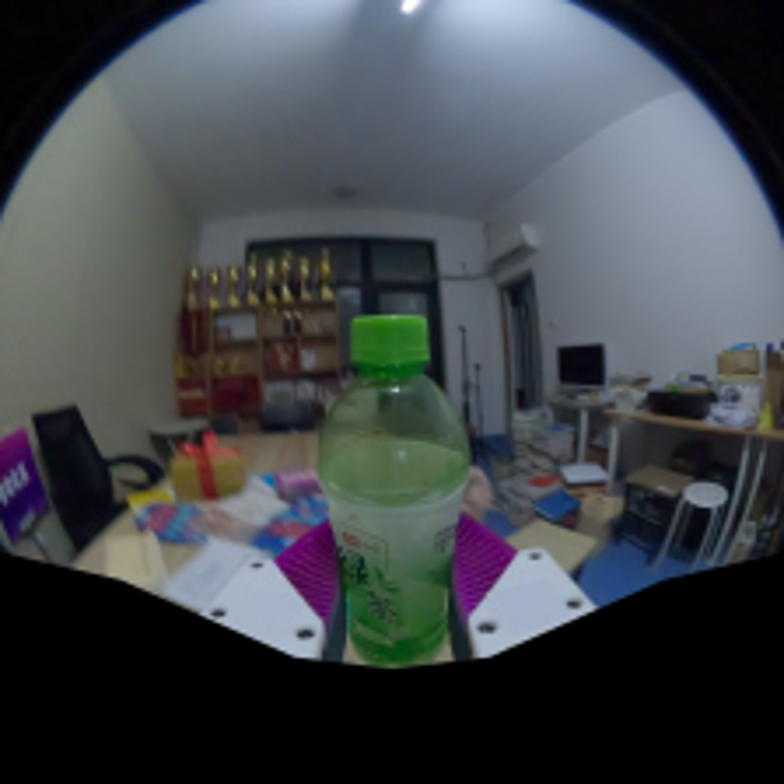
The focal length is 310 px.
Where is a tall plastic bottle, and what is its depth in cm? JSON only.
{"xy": [393, 449], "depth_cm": 8.5}
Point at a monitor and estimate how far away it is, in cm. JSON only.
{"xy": [579, 365], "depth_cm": 221.8}
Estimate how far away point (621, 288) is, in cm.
165.5
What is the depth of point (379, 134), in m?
1.81
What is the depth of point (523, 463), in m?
2.22
